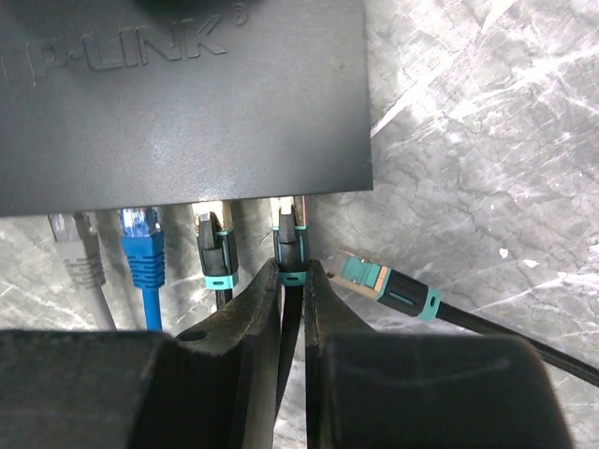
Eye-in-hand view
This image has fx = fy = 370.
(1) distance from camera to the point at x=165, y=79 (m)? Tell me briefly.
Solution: It's roughly 0.112 m from the lens.
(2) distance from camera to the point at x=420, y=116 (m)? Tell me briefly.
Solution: It's roughly 0.131 m from the lens.
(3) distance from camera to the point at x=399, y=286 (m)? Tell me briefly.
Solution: It's roughly 0.138 m from the lens.
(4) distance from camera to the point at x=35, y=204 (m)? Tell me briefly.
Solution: It's roughly 0.128 m from the lens.
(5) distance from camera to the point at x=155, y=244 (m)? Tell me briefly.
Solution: It's roughly 0.139 m from the lens.
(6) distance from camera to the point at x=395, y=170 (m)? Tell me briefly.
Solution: It's roughly 0.138 m from the lens.
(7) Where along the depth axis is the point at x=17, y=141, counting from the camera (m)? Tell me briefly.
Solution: The point at x=17, y=141 sits about 0.123 m away.
